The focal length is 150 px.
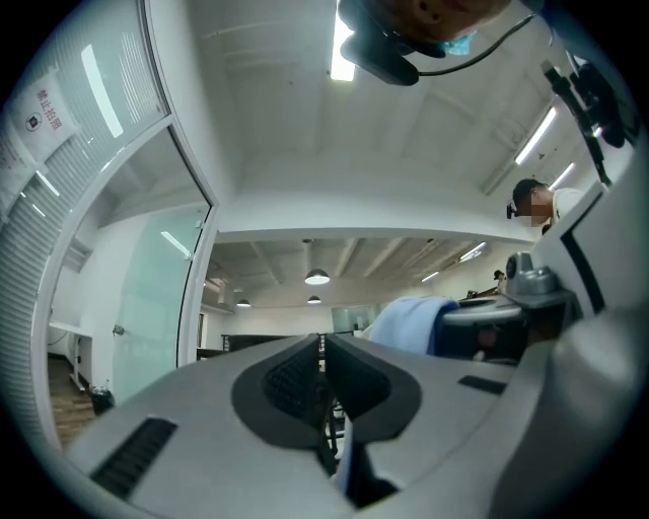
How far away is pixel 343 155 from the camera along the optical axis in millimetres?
2179

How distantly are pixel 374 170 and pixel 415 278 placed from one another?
583.2cm

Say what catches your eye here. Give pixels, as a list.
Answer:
- clothing (347, 467)

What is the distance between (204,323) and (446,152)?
8036 millimetres

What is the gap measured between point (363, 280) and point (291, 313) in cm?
323.3

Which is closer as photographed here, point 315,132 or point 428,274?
point 315,132

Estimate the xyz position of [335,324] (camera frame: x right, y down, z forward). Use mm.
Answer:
(376, 2550, 5604)

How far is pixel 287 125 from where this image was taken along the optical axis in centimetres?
168.7

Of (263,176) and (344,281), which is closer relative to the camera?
(263,176)

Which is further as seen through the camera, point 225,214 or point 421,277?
point 421,277

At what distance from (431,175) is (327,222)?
238.9 cm

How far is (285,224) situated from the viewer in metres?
1.48

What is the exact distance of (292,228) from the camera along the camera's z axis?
1.46 meters

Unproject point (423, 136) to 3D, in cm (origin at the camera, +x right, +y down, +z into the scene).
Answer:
(162.8, -204.1, 187.6)

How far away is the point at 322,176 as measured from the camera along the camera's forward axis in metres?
1.90

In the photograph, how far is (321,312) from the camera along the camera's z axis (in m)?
5.70

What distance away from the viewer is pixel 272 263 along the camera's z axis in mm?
4741

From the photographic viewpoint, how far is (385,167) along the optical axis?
2.15 metres
